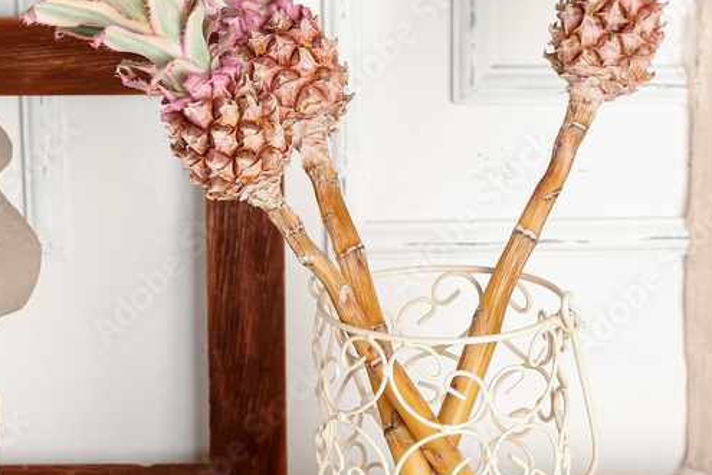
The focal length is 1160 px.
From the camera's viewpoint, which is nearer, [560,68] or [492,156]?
[560,68]

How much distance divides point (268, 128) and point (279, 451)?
1.50ft

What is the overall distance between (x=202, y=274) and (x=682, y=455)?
0.50 m

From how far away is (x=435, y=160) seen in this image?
1.08 m

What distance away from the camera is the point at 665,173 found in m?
1.10

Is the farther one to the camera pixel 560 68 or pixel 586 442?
pixel 586 442

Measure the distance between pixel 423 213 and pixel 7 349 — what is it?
1.37 feet

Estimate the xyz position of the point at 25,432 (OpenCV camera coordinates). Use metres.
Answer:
(-0.32, 0.19, 1.11)

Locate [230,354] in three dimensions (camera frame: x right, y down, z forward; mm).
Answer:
(-114, 107, 1050)

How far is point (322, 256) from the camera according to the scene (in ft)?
2.53

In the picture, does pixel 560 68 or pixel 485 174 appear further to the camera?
pixel 485 174

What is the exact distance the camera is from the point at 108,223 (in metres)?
1.08

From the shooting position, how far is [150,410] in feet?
3.62

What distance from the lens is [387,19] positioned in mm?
1057

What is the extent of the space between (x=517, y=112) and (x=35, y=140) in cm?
45

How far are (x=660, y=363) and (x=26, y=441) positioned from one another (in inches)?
24.4

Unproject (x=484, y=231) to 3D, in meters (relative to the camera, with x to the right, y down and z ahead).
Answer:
(0.12, -0.01, 1.09)

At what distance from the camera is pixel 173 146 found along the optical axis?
2.34 feet

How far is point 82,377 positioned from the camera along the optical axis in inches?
43.2

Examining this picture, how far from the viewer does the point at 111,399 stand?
1101 millimetres

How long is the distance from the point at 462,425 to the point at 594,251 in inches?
15.7
